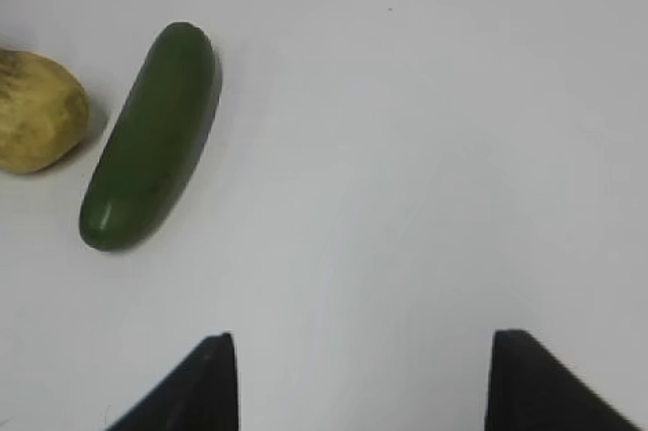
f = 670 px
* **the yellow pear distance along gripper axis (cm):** 29.7
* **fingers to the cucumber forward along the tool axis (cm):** 28.4
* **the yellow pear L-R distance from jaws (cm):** 19.2 to the left
